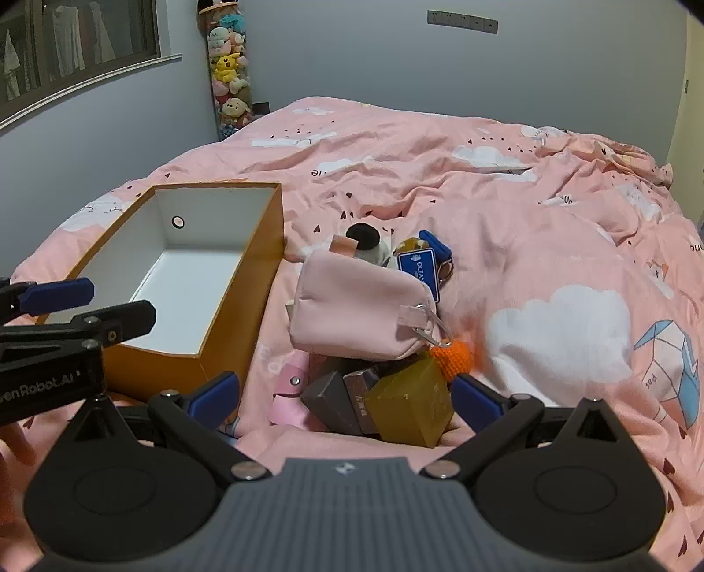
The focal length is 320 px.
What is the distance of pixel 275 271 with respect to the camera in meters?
0.44

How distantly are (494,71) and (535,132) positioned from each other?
0.94m

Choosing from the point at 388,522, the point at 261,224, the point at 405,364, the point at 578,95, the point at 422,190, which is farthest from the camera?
the point at 578,95

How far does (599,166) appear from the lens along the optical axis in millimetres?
797

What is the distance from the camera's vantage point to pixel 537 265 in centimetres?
27.4

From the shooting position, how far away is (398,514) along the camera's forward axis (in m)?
0.04

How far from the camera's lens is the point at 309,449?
217mm

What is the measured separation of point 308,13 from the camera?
153.2 centimetres

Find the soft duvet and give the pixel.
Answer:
(506, 198)

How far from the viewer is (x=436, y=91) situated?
1729 mm

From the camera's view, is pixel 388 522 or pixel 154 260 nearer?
pixel 388 522

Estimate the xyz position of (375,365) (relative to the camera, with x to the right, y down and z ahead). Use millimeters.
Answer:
(21, 69, 283)

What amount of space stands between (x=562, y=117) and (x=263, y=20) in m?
2.00

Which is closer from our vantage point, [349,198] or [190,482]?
[190,482]

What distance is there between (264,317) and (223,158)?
0.52m

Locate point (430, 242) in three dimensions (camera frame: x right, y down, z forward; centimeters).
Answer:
(8.4, -4.7, 34.8)

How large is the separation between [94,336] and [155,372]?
6.01 inches

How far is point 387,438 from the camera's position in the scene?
0.833ft
